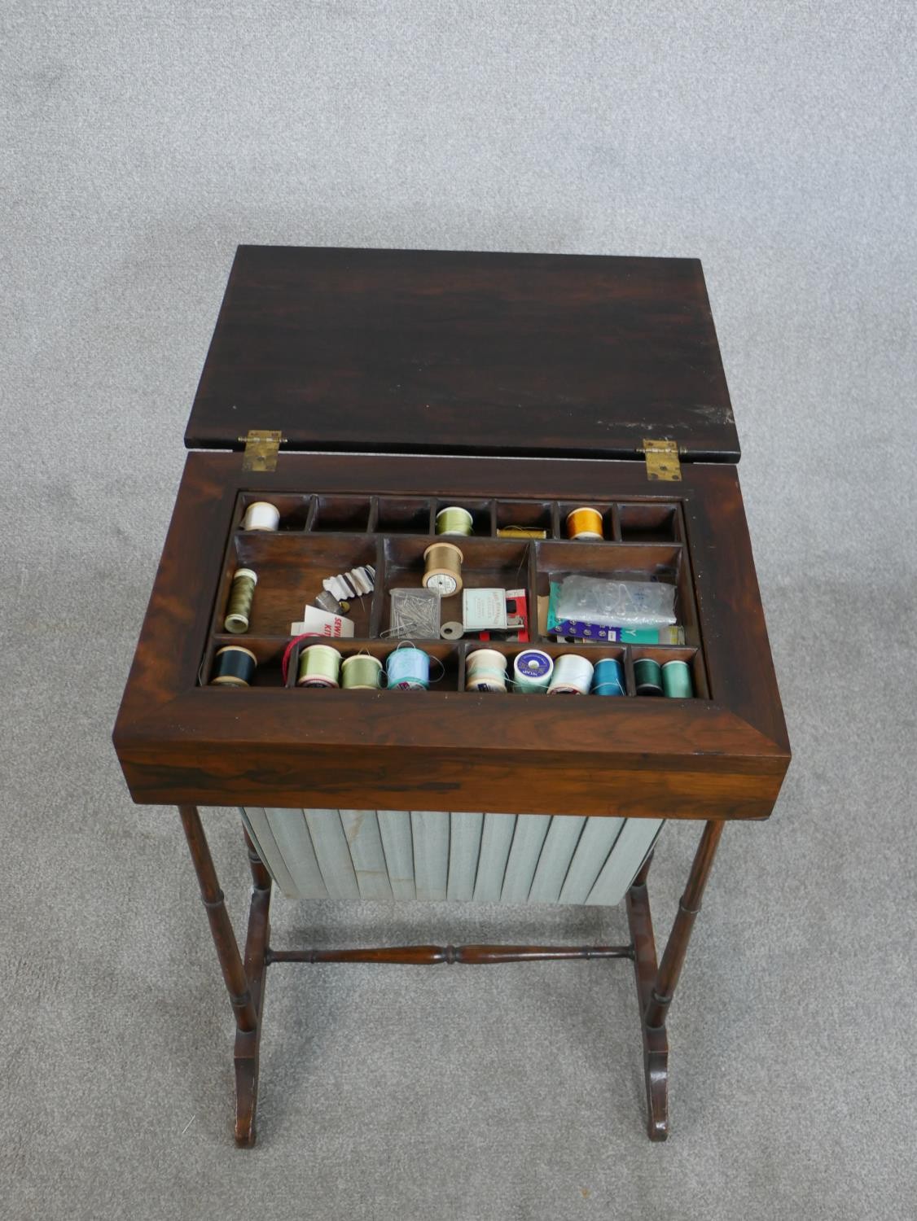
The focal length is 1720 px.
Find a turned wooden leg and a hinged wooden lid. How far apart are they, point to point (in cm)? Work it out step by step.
Turned wooden leg: at (234, 967), depth: about 145.7 cm
Hinged wooden lid: at (462, 353), depth: about 149.2 cm
Offset across the image: about 56.1 cm
Depth offset = 149.2 - 145.7 = 3.5 cm
Straight-line distance = sqrt(offset across the image^2 + depth offset^2) = sqrt(56.1^2 + 3.5^2) = 56.2 cm
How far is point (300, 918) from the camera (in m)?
1.690
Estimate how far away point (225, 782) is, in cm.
123.2
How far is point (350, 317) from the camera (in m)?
1.526
